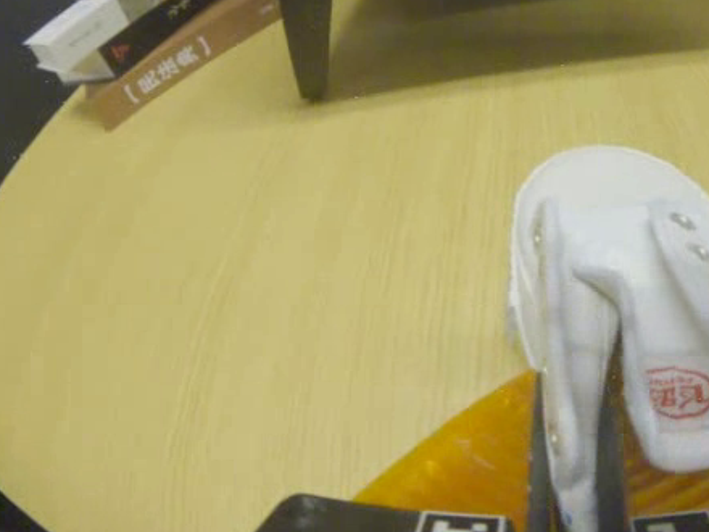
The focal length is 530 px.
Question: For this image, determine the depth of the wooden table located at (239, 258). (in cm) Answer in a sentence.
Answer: The z-distance from the camera to the wooden table located at (239, 258) is 27.5 cm.

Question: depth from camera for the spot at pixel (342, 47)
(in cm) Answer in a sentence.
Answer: The spot at pixel (342, 47) lies at roughly 40.7 cm from the camera.

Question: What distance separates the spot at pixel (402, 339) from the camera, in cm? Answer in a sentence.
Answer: The distance from the camera to the spot at pixel (402, 339) is 20.5 cm.

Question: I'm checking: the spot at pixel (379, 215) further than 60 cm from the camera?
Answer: no

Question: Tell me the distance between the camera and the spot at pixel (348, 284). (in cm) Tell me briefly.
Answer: The spot at pixel (348, 284) sits 23.5 cm from the camera.

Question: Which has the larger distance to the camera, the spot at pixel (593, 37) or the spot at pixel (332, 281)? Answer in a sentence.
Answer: Comparing how far the spot at pixel (593, 37) and the spot at pixel (332, 281) are from the camera, the farther is the spot at pixel (593, 37).

